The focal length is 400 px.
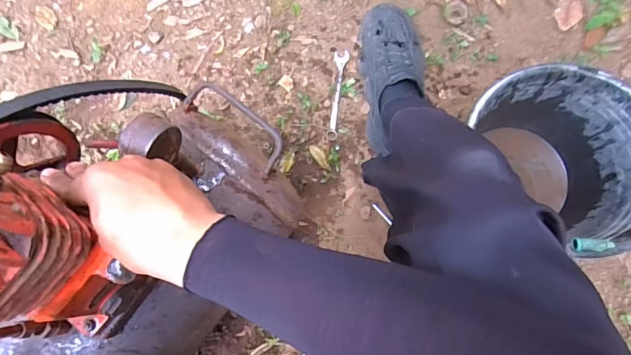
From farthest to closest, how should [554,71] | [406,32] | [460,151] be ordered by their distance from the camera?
[406,32]
[554,71]
[460,151]

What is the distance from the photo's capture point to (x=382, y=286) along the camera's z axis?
0.766ft

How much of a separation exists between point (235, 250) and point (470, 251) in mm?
160

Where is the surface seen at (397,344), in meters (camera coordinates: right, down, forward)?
(0.044, 0.090, 0.217)

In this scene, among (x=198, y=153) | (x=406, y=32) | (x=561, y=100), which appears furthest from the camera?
(x=406, y=32)

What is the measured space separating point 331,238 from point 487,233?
48.3cm

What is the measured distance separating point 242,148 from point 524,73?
39.9 centimetres

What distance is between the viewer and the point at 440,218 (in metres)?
0.30

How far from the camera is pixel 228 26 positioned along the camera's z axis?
2.630 ft

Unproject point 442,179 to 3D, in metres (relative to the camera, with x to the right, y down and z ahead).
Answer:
(0.105, 0.001, 0.334)

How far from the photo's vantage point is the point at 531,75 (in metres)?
0.56

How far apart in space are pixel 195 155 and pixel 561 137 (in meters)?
0.59

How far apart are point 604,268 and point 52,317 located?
807 mm

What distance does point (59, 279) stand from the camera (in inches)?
11.83

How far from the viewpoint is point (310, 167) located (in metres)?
0.76

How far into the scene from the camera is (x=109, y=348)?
17.77 inches

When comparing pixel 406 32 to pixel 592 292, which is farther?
pixel 406 32

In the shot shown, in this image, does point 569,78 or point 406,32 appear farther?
point 406,32

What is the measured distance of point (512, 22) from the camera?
0.77 m

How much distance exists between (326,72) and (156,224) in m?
0.57

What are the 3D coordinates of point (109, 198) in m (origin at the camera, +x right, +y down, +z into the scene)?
(-0.143, 0.014, 0.281)

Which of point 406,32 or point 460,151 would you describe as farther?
point 406,32

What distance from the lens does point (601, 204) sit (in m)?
0.62
